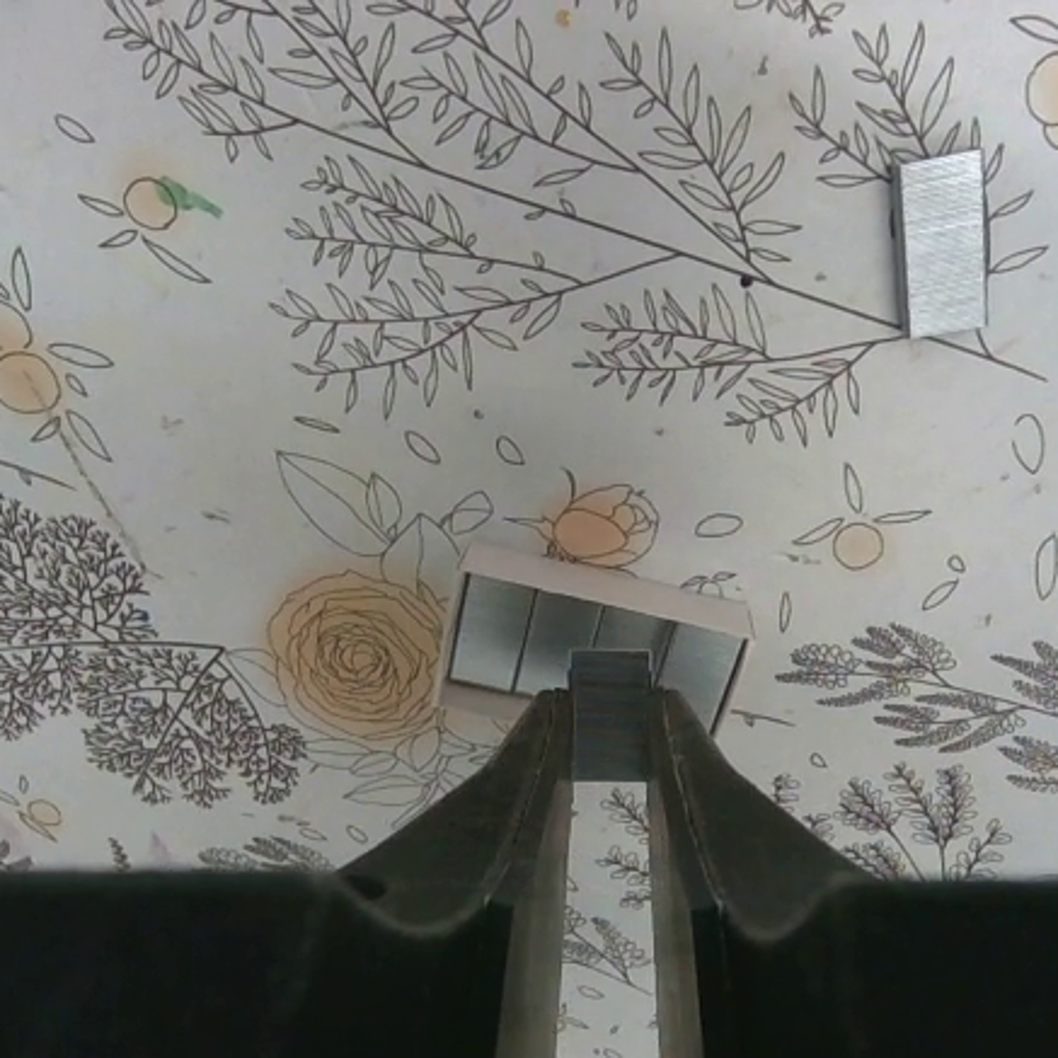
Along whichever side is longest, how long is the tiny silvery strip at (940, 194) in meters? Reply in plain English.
Roughly 0.026m at its longest.
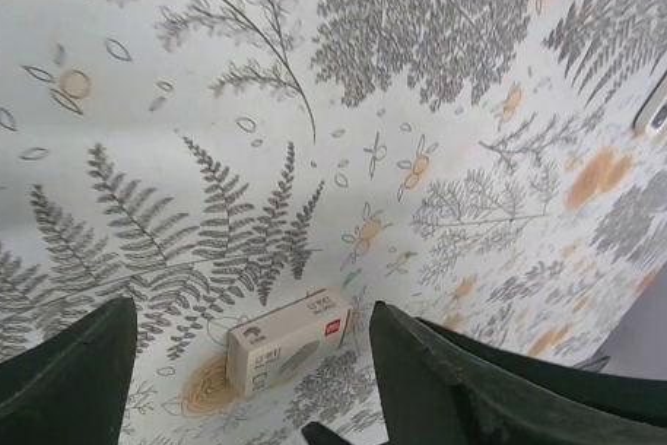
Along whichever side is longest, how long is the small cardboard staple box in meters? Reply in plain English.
Roughly 0.061m at its longest.
